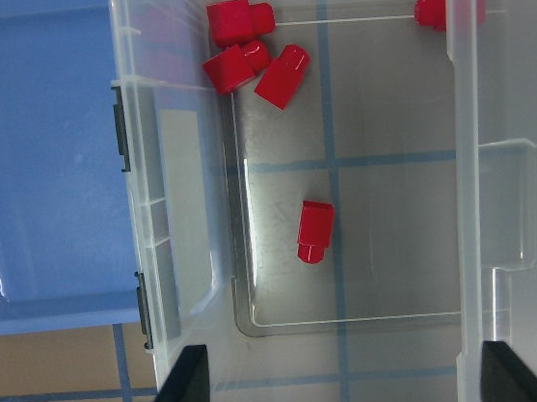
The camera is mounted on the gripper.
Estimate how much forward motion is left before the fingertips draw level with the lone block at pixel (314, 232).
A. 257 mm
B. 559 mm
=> A. 257 mm
